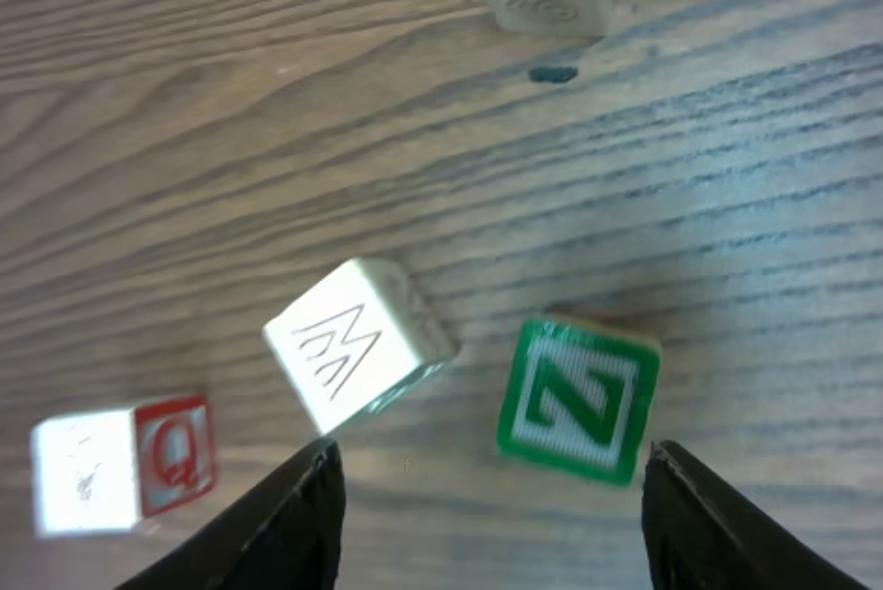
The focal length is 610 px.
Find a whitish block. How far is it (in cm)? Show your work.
Position in the image: (360, 343)
Edges: (292, 385), (420, 296)
Apparent size = √((420 − 292)² + (385 − 296)²) = 156 px
Physical size ≈ 3.8 cm
Depth = focal length × physical size ÷ apparent size = 610 × 3.8 ÷ 156 = 14.9 cm
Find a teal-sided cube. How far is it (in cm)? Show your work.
Position in the image: (584, 366)
Edges: (561, 466), (596, 327)
Apparent size = √((596 − 561)² + (466 − 327)²) = 143 px
Physical size ≈ 3.0 cm
Depth = focal length × physical size ÷ apparent size = 610 × 3.0 ÷ 143 = 12.8 cm
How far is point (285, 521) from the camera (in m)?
0.07
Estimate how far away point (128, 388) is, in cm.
19.1
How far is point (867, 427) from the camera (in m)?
0.14
